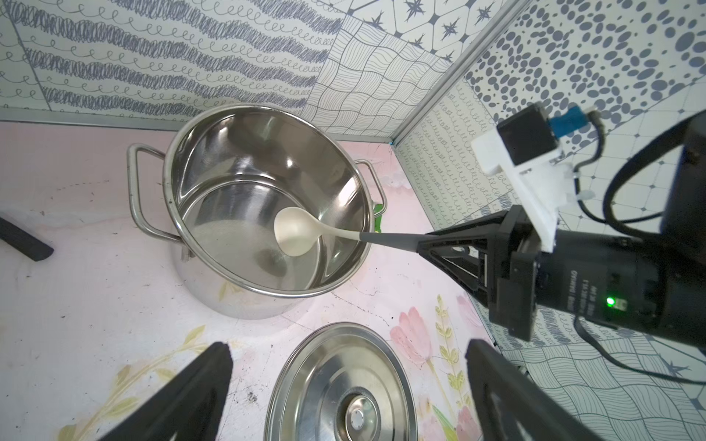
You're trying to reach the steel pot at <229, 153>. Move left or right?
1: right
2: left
2
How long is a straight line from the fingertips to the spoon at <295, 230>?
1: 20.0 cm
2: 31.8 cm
2
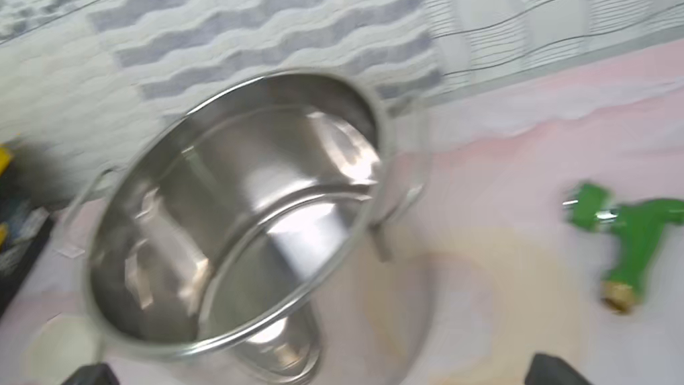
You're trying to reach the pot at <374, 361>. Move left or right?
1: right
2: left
1
